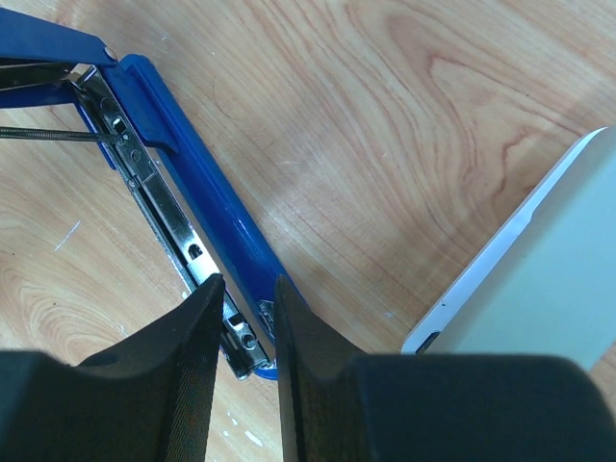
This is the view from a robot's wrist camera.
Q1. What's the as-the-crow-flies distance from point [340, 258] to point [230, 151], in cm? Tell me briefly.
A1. approx 6.4 centimetres

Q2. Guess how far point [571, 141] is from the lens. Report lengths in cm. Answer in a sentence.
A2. The camera is 14.5 centimetres from point [571, 141].

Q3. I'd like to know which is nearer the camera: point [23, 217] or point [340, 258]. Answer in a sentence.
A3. Pretty sure it's point [340, 258].

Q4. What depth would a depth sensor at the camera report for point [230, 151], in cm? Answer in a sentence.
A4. It's about 17.3 centimetres away.

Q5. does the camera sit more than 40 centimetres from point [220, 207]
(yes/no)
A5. no

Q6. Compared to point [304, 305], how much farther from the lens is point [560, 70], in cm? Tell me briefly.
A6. by 3.0 centimetres

